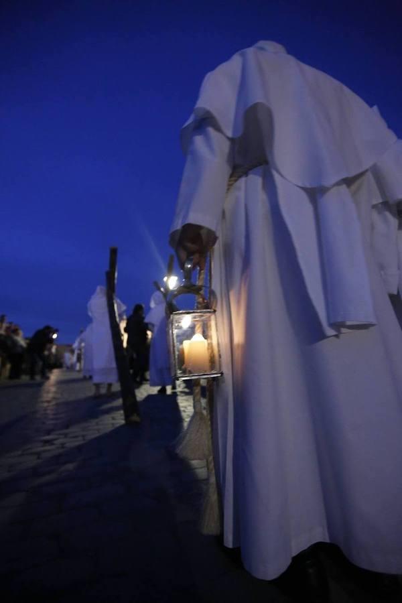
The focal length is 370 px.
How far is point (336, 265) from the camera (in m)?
0.964
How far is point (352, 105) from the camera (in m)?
1.260
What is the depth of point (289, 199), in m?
1.041
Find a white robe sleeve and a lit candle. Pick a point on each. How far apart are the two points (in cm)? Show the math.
White robe sleeve: pixel (204, 180), depth ≈ 108.6 cm
Lit candle: pixel (196, 354), depth ≈ 115.5 cm
Offset across the image ≈ 52.9 cm
Depth offset = 115.5 − 108.6 = 6.9 cm
Total distance = √(offset across the image² + depth offset²) = √(52.9² + 6.9²) = 53.3 cm
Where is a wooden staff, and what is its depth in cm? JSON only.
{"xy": [119, 346], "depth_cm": 358.6}
